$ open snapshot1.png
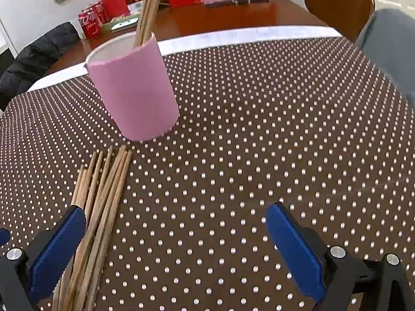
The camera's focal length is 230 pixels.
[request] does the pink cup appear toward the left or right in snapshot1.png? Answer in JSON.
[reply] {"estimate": "left"}
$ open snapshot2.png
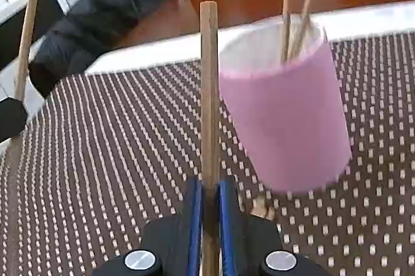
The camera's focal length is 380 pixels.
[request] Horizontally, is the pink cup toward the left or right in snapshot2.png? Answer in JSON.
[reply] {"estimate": "right"}
